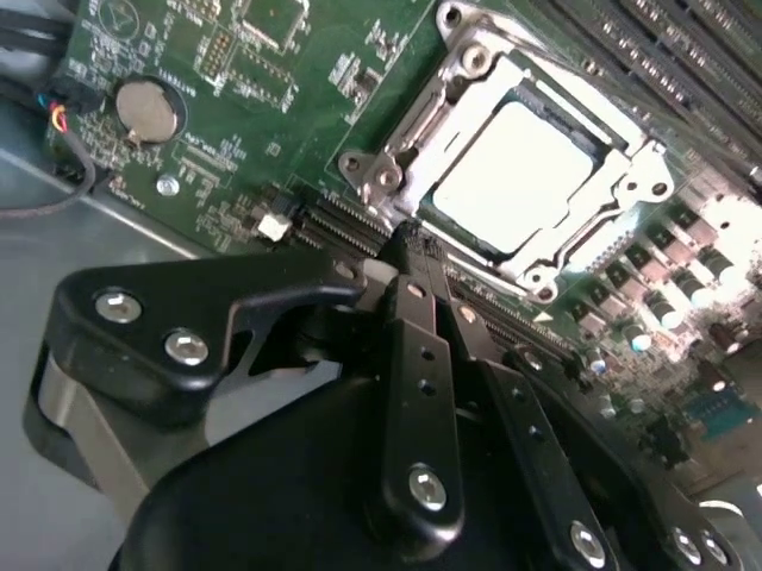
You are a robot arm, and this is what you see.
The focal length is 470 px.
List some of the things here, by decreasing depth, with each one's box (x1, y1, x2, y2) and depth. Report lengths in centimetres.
1. cylindrical capacitor: [599, 394, 617, 420]; 21.7 cm
2. cylindrical capacitor: [698, 359, 727, 393]; 20.3 cm
3. cylindrical capacitor: [586, 349, 607, 375]; 20.2 cm
4. cylindrical capacitor: [623, 325, 652, 352]; 19.4 cm
5. cylindrical capacitor: [708, 322, 741, 354]; 19.3 cm
6. cylindrical capacitor: [648, 295, 683, 330]; 18.7 cm
7. cylindrical capacitor: [675, 272, 713, 308]; 18.0 cm
8. cylindrical capacitor: [701, 250, 744, 286]; 17.5 cm
9. black cable: [0, 25, 67, 58]; 16.0 cm
10. black cable: [0, 8, 71, 38]; 15.7 cm
11. green motherboard: [62, 0, 762, 418]; 15.5 cm
12. black cable: [0, 131, 96, 220]; 14.8 cm
13. black memory slot: [511, 50, 629, 151]; 14.3 cm
14. black memory slot: [567, 1, 762, 158]; 14.0 cm
15. black memory slot: [624, 0, 762, 136]; 13.7 cm

